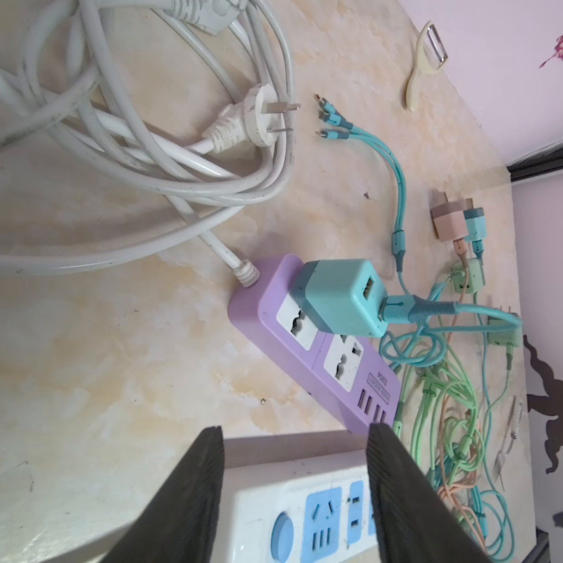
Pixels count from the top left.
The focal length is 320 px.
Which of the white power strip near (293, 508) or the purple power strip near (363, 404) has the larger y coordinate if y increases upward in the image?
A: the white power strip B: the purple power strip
B
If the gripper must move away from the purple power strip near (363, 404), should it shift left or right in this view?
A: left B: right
A
